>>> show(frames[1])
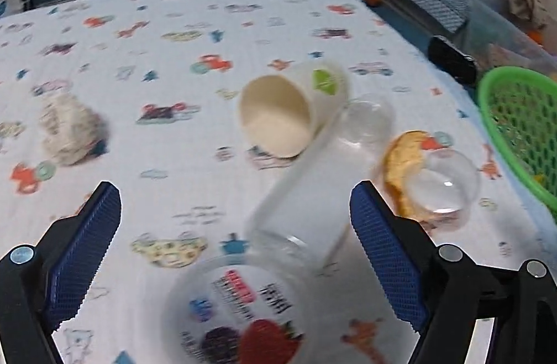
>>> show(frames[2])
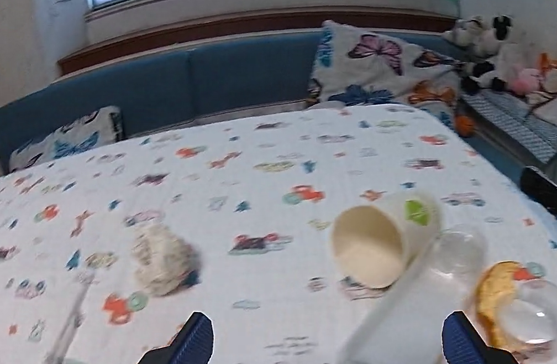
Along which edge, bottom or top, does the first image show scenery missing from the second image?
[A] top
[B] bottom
B
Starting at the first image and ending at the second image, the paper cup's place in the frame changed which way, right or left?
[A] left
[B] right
B
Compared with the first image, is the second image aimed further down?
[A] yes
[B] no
B
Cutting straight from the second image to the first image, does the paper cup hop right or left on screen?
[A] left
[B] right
A
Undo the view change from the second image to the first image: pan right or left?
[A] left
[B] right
A
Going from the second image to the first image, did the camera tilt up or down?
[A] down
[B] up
A
